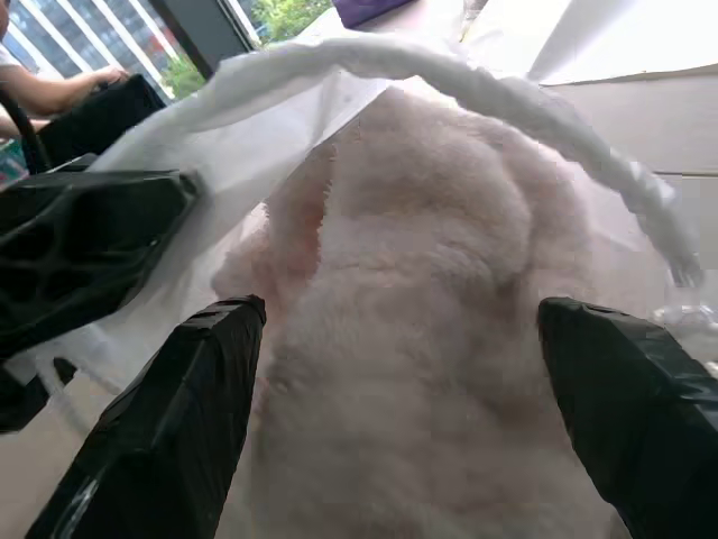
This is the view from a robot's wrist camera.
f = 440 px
Question: Where along the depth axis is the spot at pixel <454, 389>, counting from the camera?
Answer: 0.09 meters

Question: The spot at pixel <171, 146> is how far from the spot at pixel <539, 459>?
Answer: 0.11 meters

Question: I need to know if the spot at pixel <611, 317> is closer than 0.1 meters to the camera.
Answer: Yes

Question: Guess how far the spot at pixel <171, 146> is from the lens.
Answer: 0.11 meters

Question: Calculate the distance from the spot at pixel <143, 157> to the spot at pixel <454, 389>.
Answer: 0.09 meters

